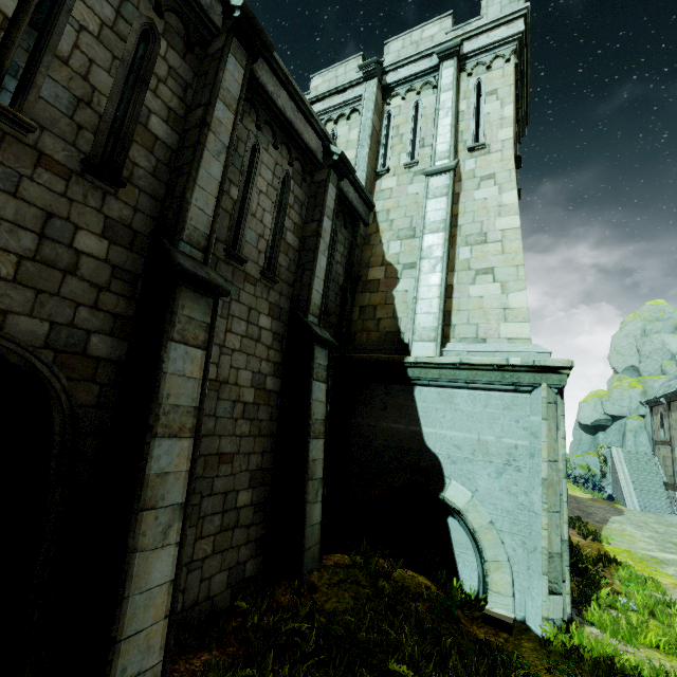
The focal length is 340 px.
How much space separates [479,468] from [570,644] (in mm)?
2862

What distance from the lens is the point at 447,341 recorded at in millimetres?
8336

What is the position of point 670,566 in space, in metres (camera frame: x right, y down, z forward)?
(10.16, 6.98, 10.37)

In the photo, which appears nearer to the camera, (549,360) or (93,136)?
(93,136)

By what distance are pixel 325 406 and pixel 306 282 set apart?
2.74 metres

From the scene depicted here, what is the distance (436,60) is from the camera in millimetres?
10992

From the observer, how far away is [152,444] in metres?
3.83

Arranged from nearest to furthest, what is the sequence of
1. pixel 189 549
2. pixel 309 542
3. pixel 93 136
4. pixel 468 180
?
pixel 93 136 < pixel 189 549 < pixel 309 542 < pixel 468 180

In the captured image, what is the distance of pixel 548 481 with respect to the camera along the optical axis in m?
6.40

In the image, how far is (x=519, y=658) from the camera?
518 cm

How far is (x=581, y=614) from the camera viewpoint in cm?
672

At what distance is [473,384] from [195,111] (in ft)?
23.9

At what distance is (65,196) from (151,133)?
1642 millimetres

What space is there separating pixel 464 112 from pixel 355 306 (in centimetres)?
677

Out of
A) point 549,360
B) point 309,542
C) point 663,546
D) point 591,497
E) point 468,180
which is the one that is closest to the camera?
point 309,542

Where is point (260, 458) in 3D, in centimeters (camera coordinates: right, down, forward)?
(-147, 227, 641)

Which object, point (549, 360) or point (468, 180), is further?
point (468, 180)

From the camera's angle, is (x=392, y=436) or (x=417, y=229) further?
(x=417, y=229)

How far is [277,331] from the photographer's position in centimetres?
715

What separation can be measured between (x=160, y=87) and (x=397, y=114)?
896cm

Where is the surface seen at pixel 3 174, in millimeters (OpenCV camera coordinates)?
(-3417, -1679, 3455)

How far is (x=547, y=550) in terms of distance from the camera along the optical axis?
6.09 meters

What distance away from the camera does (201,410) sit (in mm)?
4406
